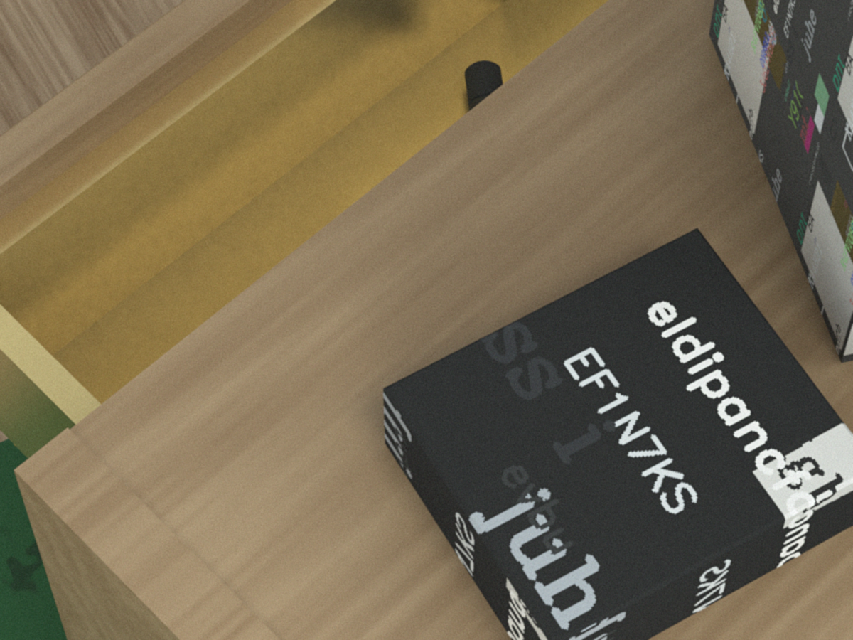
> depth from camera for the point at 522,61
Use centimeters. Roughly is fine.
74 cm
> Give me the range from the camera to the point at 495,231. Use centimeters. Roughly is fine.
61 cm
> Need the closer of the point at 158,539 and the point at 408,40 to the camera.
the point at 158,539
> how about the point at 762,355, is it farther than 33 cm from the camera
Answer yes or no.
yes
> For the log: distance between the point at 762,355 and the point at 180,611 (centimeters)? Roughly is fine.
14 cm
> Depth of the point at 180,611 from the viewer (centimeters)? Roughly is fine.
56 cm
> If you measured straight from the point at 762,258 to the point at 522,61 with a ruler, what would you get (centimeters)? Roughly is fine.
16 cm
